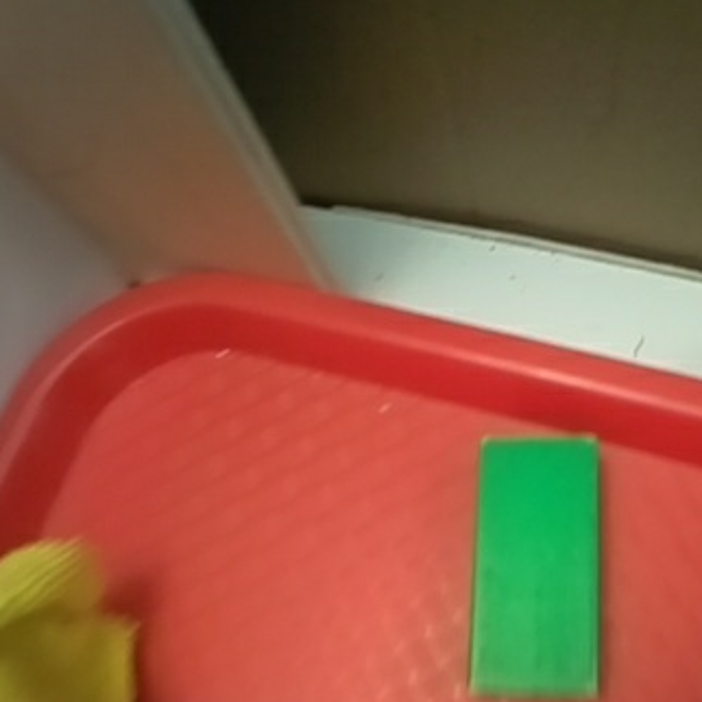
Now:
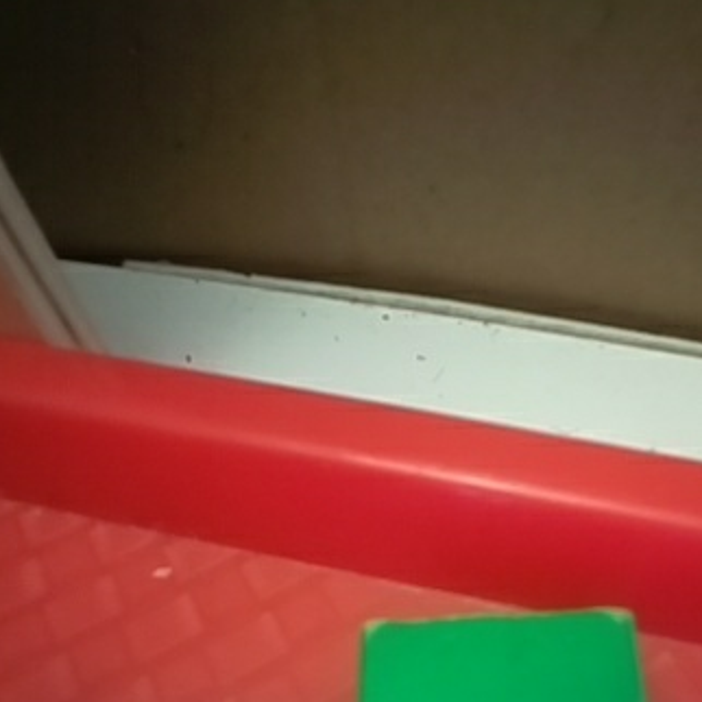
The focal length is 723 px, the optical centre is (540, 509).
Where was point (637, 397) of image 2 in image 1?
[636, 306]
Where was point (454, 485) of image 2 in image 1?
[522, 373]
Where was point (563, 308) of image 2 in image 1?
[598, 243]
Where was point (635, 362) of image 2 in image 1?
[638, 282]
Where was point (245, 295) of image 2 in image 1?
[409, 233]
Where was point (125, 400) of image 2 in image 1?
[365, 323]
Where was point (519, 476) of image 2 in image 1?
[552, 370]
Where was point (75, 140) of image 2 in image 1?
[305, 142]
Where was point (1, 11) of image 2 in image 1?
[259, 76]
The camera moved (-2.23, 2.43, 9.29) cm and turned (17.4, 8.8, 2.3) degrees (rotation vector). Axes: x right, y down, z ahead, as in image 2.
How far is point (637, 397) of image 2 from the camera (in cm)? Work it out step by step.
Match in image 1: (636, 306)
Lens distortion: small
Corrected for the turn = (636, 306) rotated by (-17.4, -8.8, -2.3) degrees = (519, 530)
Parallax in y = 530 − 397 = 133 px
Pixels from centre = 530 − 509 = 21 px
Depth = (focal length × move down − pixels from centre × move ahead) / parallax = (723 × 2.43 − 21 × 9.29) / 133 = (1756.89 − 195.09) / 133 = 1561.8 / 133 = 11.7 cm
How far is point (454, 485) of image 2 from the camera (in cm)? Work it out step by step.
Match in image 1: (522, 373)
Lens distortion: small
Corrected for the turn = (522, 373) rotated by (-17.4, -8.8, -2.3) degrees = (408, 598)
Parallax in y = 598 − 485 = 113 px
Pixels from centre = 598 − 509 = 89 px
Depth = (focal length × move down − pixels from centre × move ahead) / parallax = (723 × 2.43 − 89 × 9.29) / 113 = (1756.89 − 826.81) / 113 = 930.08 / 113 = 8.2 cm
